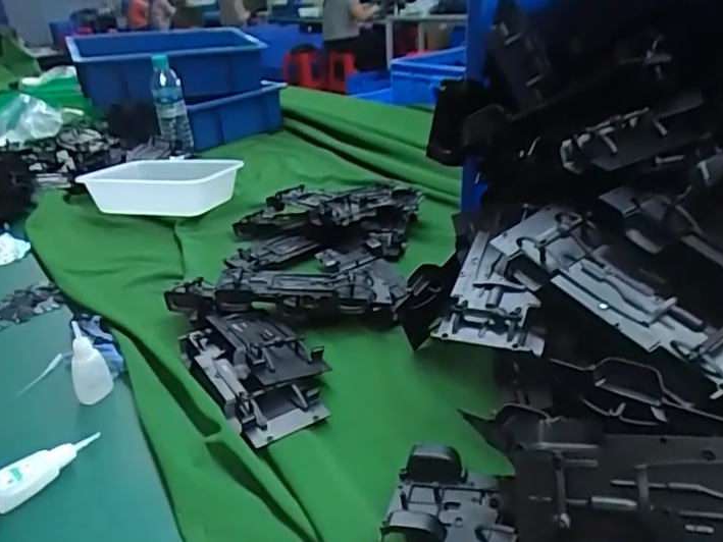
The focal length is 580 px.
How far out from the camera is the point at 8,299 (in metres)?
0.74

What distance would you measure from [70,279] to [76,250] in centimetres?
8.9

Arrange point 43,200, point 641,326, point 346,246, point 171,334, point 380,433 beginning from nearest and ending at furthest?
point 641,326, point 380,433, point 171,334, point 346,246, point 43,200

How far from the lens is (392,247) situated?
817 mm

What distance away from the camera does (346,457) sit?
0.48m

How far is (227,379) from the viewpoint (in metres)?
0.55

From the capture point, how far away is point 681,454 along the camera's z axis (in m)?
0.28

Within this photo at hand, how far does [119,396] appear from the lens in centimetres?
56.7

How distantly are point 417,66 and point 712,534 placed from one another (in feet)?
6.07

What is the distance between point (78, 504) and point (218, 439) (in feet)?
0.38

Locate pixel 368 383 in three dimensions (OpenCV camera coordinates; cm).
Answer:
(0.7, 10.9, 56.4)

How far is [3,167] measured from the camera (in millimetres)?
1076

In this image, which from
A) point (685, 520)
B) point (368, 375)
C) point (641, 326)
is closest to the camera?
point (685, 520)

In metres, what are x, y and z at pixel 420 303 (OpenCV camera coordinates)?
(0.059, 0.032, 0.582)

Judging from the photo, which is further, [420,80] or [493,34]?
[420,80]

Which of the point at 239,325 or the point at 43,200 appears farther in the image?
the point at 43,200

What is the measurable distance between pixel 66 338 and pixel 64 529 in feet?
0.93

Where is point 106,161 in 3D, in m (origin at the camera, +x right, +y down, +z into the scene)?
(-0.473, -0.203, 1.068)

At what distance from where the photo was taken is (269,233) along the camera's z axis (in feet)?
2.85

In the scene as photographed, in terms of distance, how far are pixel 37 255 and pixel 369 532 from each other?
0.70 m

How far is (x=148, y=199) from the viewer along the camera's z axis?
94.5cm

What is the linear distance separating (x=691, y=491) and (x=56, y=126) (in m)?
1.68

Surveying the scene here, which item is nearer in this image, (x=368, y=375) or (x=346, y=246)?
(x=368, y=375)
